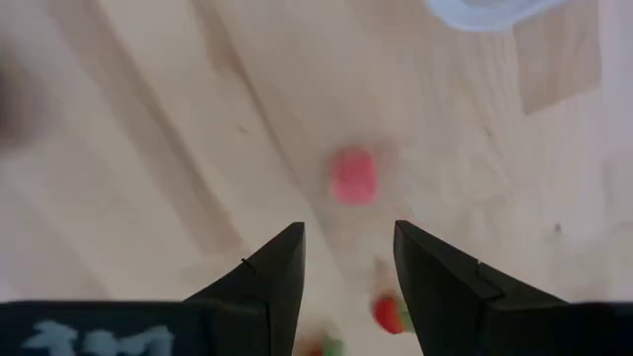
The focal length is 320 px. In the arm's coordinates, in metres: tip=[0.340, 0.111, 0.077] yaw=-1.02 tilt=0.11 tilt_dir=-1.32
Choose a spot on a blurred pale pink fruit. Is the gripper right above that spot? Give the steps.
Blurred pale pink fruit: at (353, 175)
Spot straight below the gripper: (320, 156)
Error right in the picture: about 0.020 m
Error up in the picture: about -0.013 m
Picture right, in the arm's axes = (cos(yaw), sin(yaw)) = (cos(-1.02), sin(-1.02)) = (0.523, -0.852)
Picture up, in the arm's axes = (-sin(yaw), cos(yaw)) = (0.852, 0.523)
Move = error right * picture right + error up * picture up = 0.020 * (0.523, -0.852) + (-0.013) * (0.852, 0.523) = (-0.001, -0.024) m
New position = tip + move = (0.340, 0.111) + (-0.001, -0.024) = (0.339, 0.087) m
Distance to move = sqrt((-0.001)^2 + (-0.024)^2) = 0.024 m
Lined up (within 0.02 m)? 0.024 >= 0.02, so no
